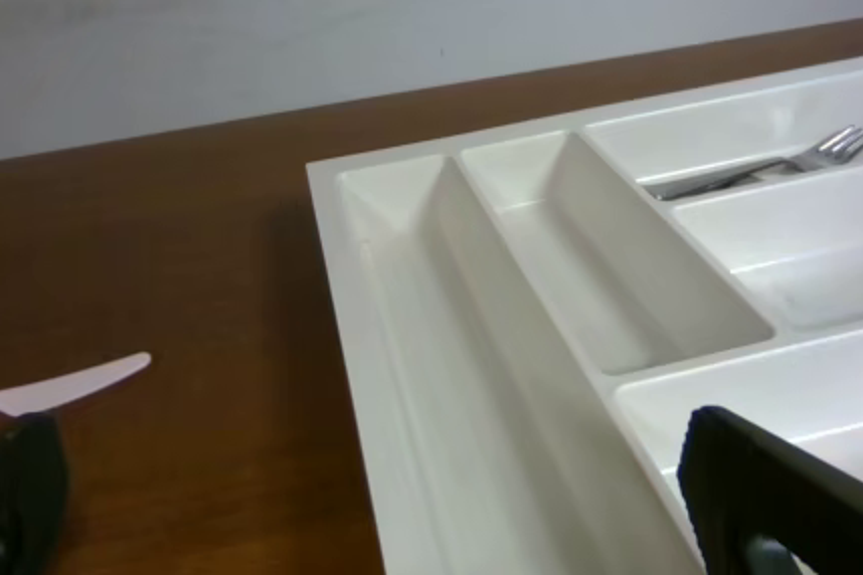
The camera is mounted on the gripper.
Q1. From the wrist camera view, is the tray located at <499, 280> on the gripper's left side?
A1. Nope.

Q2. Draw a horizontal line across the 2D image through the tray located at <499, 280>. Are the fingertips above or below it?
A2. Below.

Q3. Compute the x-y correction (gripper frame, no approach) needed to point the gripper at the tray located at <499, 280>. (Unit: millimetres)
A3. Right 63 mm, down 107 mm.

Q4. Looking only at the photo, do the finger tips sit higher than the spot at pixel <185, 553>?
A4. Yep.

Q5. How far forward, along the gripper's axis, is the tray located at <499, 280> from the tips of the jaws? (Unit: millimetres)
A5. Approx. 217 mm.

